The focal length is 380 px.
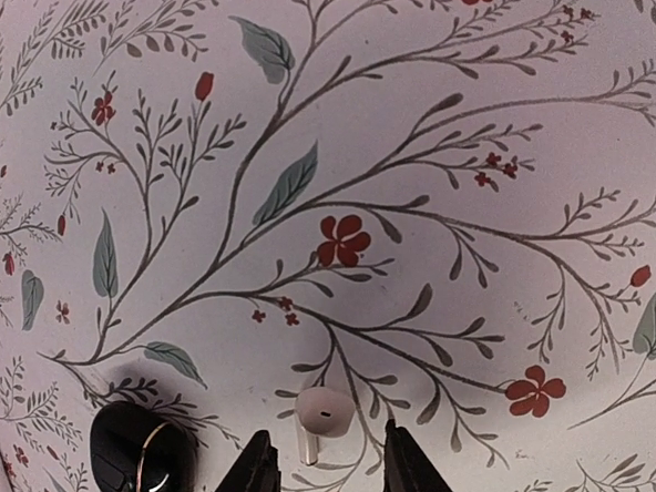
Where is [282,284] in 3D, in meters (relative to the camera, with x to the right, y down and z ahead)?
(-0.014, 0.011, 0.111)

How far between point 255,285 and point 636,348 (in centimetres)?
12.4

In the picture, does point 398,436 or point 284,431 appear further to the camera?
point 284,431

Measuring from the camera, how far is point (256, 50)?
0.108 meters

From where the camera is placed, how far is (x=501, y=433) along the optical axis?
0.329 feet

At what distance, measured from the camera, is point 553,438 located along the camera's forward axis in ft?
0.316

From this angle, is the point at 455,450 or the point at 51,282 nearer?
the point at 455,450

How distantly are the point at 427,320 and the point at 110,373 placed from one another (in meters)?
0.123

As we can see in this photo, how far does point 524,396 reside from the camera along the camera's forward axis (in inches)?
3.86

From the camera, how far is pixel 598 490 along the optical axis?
0.304 feet

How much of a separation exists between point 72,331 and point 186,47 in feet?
0.405

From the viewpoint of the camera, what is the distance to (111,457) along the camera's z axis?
0.107m

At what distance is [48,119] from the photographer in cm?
13.0

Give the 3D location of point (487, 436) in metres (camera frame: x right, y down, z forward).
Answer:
(0.050, 0.059, 0.101)

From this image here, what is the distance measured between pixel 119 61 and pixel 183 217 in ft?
0.235

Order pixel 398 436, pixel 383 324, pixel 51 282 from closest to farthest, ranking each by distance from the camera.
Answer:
pixel 398 436 → pixel 383 324 → pixel 51 282

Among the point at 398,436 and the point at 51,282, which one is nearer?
the point at 398,436

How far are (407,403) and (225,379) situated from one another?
0.060 m

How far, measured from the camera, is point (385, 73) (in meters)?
0.101

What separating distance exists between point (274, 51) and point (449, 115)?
0.057 metres

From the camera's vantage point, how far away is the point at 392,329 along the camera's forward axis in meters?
0.106

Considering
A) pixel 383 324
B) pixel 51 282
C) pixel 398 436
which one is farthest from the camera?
pixel 51 282

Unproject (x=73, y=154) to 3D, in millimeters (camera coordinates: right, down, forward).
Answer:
(-103, -38, 127)
